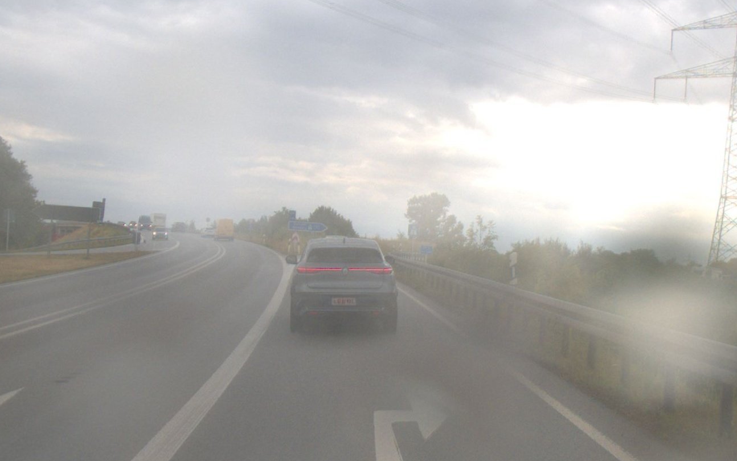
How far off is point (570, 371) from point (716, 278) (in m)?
5.02

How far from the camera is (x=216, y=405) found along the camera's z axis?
8.41 metres

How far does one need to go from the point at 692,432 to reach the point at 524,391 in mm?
2267

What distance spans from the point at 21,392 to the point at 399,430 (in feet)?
13.2

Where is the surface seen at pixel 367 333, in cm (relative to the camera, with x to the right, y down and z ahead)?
(-2, 148, 1386)

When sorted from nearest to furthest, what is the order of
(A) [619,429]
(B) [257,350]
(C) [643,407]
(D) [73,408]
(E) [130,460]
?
(E) [130,460] → (A) [619,429] → (D) [73,408] → (C) [643,407] → (B) [257,350]

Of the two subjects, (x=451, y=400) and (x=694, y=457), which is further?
(x=451, y=400)

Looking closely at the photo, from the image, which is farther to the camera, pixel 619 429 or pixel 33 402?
pixel 33 402

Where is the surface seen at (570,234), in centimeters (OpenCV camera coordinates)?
(360, 7, 1631)

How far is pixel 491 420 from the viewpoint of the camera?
7825mm

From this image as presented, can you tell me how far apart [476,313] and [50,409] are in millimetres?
12019

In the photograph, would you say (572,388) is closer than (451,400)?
No

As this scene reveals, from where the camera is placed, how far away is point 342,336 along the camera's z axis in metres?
13.8

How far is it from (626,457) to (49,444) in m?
4.20

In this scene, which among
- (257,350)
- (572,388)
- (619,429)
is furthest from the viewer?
(257,350)

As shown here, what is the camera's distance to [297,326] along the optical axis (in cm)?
1383

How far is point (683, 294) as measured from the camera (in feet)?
47.3

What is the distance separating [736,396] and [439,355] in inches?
163

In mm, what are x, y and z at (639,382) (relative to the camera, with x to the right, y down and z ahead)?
(3134, 1666, 10567)

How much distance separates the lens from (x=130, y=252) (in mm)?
58775

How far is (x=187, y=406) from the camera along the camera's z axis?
8309 millimetres

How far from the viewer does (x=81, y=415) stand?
780 centimetres

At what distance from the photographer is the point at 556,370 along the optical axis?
1085 centimetres
